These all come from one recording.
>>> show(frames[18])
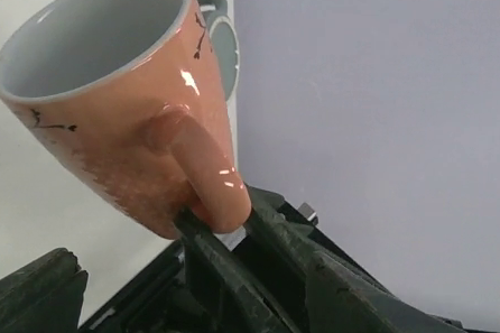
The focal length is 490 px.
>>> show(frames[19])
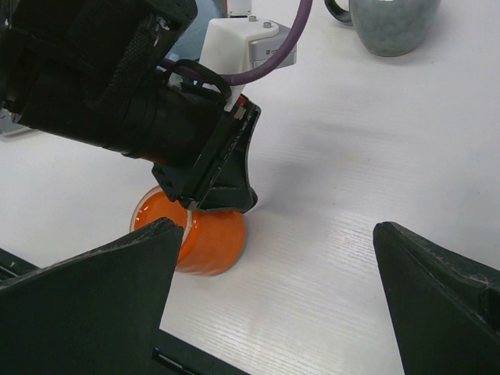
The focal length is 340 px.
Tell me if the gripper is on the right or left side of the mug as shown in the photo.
left
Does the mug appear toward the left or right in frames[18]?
left
